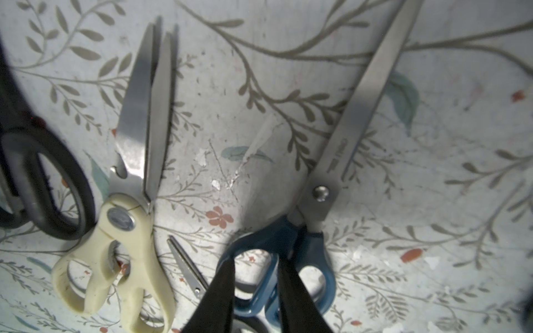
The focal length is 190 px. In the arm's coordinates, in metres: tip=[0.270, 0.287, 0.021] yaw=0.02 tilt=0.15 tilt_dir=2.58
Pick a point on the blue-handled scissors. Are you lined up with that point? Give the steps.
Blue-handled scissors: pixel (291, 238)
Going straight down, the gripper lands at: (263, 245)
Offset right in the image ≈ 0.016 m
Offset up in the image ≈ 0.014 m
Image right, in the arm's axes = (cos(yaw), sin(yaw)) = (cos(0.02), sin(0.02)) = (1.000, 0.020)
Image up, in the arm's axes = (-sin(yaw), cos(yaw)) = (-0.020, 1.000)
Move = offset right · image right + offset up · image up = 0.016 · (1.000, 0.020) + 0.014 · (-0.020, 1.000) = (0.016, 0.014) m
Goal = tip + move = (0.270, 0.287) + (0.016, 0.014) = (0.286, 0.301) m
Length of the move = √(0.016² + 0.014²) = 0.021 m
Lined up (within 0.02 m)? 0.021 ≥ 0.02, so no
